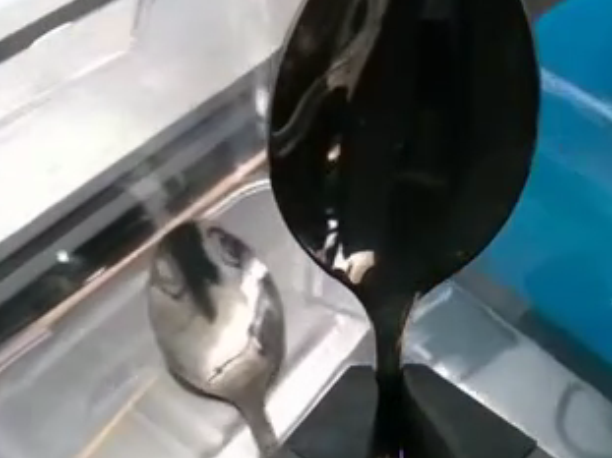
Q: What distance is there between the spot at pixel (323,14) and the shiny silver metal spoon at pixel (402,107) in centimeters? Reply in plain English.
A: roughly 1.8 cm
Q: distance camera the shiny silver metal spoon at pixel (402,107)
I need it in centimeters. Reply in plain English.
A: I'd estimate 9.9 cm.
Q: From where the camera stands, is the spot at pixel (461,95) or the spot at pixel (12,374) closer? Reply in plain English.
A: Looks like the spot at pixel (461,95).
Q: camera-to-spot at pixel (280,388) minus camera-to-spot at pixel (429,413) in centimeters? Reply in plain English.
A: The spot at pixel (280,388) sits 10.9 cm further back.
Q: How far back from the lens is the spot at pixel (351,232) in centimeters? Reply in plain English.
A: Approximately 10.1 cm.
